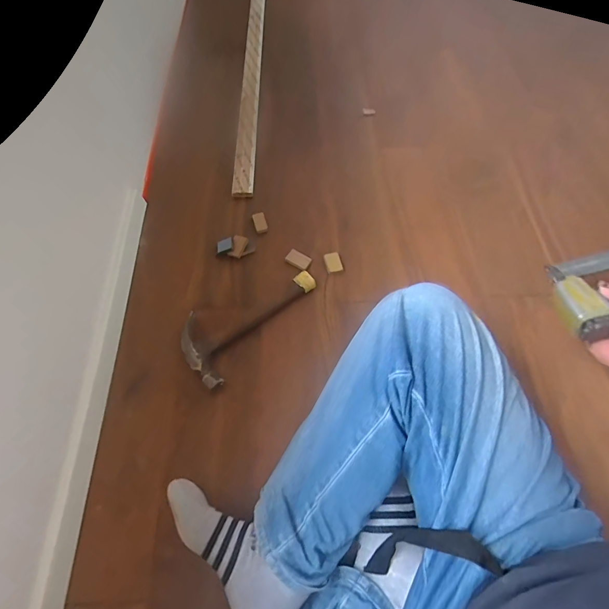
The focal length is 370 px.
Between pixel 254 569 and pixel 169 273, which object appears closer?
pixel 254 569

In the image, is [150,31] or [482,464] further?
[150,31]

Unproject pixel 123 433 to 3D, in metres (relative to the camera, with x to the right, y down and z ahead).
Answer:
(-0.293, 0.208, 0.600)

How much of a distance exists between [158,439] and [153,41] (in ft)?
4.182

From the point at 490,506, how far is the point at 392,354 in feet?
0.643

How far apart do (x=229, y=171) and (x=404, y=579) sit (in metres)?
0.854

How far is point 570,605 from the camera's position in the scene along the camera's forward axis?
0.279 metres

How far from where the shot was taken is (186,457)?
59.4 cm

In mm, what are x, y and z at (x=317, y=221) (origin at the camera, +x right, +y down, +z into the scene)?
(28, -182, 813)

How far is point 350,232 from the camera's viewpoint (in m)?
0.800

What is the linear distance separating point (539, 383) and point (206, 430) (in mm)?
601

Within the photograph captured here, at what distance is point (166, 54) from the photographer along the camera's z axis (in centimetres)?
122.4

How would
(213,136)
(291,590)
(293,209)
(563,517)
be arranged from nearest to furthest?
(563,517) → (291,590) → (293,209) → (213,136)

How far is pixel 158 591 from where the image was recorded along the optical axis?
51.7 cm

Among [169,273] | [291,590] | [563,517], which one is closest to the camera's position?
[563,517]

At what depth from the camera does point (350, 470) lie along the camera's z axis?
0.468m

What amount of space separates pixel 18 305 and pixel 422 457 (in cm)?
67.5

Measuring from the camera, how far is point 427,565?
435mm

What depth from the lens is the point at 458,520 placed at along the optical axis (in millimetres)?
422

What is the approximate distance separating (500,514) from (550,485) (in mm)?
74

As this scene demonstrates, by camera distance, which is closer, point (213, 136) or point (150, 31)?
point (213, 136)

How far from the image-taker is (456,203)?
43.29 inches

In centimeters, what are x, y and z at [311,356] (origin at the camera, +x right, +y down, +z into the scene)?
(1.3, 9.7, 69.4)
